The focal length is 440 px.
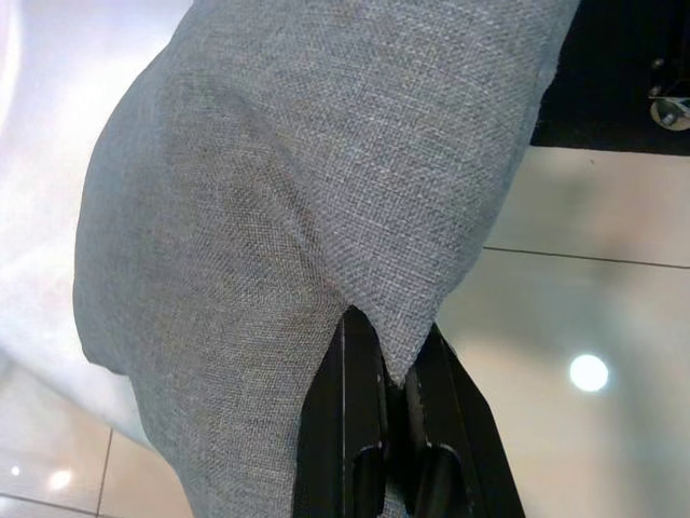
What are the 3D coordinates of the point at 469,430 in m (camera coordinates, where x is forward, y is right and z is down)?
(0.070, 0.020, 0.028)

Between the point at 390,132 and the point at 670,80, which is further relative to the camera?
the point at 670,80

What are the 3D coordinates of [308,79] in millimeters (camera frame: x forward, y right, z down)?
(100, -8, -40)

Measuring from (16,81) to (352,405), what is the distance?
579mm

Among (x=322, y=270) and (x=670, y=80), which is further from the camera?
(x=670, y=80)

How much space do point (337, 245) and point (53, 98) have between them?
1.679ft

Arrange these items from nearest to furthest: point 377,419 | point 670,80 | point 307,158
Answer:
1. point 377,419
2. point 307,158
3. point 670,80

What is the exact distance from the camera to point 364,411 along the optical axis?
0.230 ft

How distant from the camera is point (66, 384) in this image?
17.44 inches

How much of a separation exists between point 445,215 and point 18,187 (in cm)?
53.2

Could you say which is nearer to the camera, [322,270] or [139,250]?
[322,270]

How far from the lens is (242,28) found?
0.400ft

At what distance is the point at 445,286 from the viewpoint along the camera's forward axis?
0.281ft

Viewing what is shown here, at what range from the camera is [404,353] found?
8.2cm

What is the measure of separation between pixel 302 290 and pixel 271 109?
0.05m

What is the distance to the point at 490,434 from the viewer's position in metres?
0.07

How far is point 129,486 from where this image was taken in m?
0.82

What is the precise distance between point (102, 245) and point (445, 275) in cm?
16.4

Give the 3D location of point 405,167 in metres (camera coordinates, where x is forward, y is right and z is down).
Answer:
(0.085, 0.012, -0.017)

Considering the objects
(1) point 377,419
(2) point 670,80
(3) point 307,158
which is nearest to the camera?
(1) point 377,419

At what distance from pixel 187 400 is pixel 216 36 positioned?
109mm

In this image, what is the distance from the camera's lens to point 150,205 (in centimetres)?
15.4

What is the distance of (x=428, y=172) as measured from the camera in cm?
8.5
